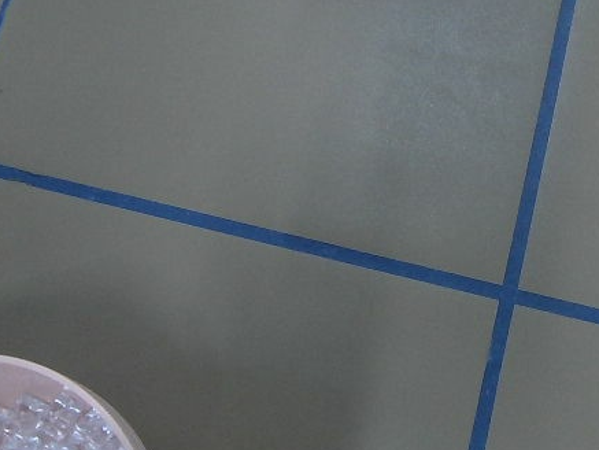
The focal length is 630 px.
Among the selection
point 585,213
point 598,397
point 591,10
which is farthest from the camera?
point 591,10

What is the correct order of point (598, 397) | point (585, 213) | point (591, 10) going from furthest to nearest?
point (591, 10)
point (585, 213)
point (598, 397)

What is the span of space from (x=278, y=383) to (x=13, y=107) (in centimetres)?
27.5

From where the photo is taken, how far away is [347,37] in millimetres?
461

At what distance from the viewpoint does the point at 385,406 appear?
398 mm

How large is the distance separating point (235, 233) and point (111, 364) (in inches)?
4.58

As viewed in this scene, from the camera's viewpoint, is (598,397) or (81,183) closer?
(598,397)

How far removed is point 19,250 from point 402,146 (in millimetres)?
272

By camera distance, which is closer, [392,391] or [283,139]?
[392,391]

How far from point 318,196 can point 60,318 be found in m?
0.190

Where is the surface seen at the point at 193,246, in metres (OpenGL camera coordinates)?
(-0.071, -0.014, -0.435)

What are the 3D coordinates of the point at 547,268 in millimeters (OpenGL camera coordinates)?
(164, -28, -408)

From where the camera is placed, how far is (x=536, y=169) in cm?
42.4

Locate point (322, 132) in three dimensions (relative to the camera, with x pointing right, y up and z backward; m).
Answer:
(0.017, 0.065, -0.445)

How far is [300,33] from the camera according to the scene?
46.5 cm

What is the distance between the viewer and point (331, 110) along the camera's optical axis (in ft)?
1.472

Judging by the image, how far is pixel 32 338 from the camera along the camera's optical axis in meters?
0.432

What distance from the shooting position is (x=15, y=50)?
0.484 metres

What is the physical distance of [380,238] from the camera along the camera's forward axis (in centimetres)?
42.4

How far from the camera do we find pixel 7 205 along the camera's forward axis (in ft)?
1.496

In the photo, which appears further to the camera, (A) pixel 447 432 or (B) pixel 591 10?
(B) pixel 591 10

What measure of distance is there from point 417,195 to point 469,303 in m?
0.081

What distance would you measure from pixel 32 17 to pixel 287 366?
0.321m
